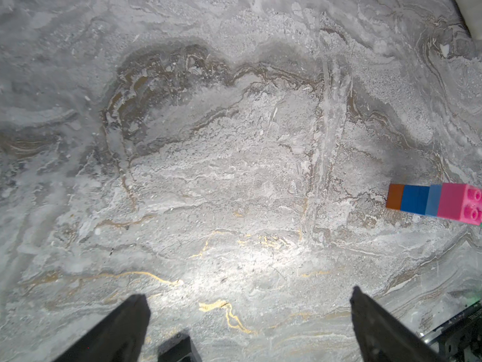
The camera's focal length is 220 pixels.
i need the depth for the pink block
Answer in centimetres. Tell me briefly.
Somewhere near 19.2 centimeters.
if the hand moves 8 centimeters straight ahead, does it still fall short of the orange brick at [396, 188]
Yes
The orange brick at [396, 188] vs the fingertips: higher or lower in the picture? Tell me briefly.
The orange brick at [396, 188] is higher in the picture.
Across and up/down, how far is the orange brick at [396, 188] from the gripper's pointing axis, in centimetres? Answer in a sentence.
You'd move 19.0 centimeters right and 4.4 centimeters down.
